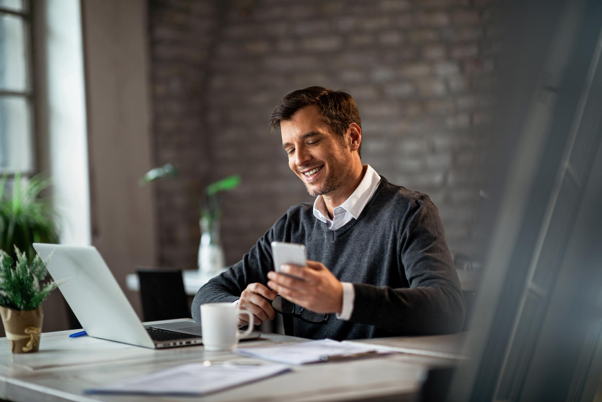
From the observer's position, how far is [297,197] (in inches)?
179

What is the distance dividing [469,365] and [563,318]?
1.33ft

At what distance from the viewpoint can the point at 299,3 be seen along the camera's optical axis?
4465mm

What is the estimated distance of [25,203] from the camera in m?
3.66

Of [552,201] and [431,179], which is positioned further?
[431,179]

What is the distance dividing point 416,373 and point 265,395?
29 centimetres

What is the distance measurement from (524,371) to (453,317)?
44 centimetres

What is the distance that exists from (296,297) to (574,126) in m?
0.64

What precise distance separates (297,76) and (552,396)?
3513mm

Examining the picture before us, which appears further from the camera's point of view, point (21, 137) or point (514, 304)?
point (21, 137)

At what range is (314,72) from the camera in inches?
177

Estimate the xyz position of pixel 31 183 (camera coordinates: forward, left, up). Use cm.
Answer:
(385, 153, 10)

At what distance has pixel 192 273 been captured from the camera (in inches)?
149

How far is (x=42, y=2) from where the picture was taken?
394 centimetres

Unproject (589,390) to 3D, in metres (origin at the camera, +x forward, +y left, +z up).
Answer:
(1.40, -0.60, -0.39)

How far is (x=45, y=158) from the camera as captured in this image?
3982mm

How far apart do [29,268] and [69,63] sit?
2624 millimetres

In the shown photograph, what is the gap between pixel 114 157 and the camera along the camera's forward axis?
4.04m

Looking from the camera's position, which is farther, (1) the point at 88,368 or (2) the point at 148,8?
(2) the point at 148,8

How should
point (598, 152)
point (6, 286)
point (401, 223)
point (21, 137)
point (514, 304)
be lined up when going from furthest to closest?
point (21, 137), point (401, 223), point (6, 286), point (598, 152), point (514, 304)

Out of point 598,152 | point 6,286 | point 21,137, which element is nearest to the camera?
point 598,152

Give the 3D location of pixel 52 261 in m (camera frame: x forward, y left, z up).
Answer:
(1.66, 0.61, -0.15)

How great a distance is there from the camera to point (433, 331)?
5.16 feet
